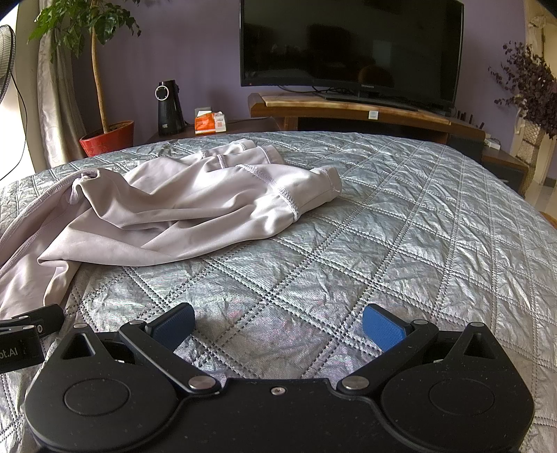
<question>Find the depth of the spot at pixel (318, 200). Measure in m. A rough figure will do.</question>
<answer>Roughly 0.21 m.</answer>
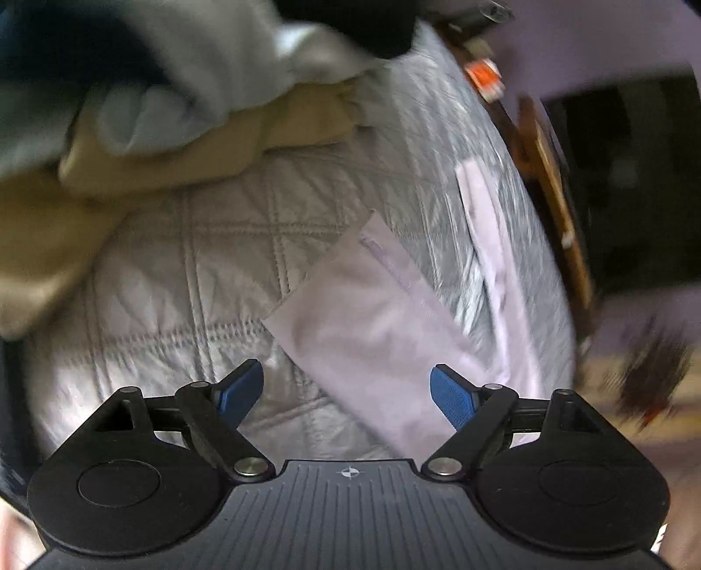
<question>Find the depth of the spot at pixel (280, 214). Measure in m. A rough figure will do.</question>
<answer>Roughly 0.16 m.</answer>
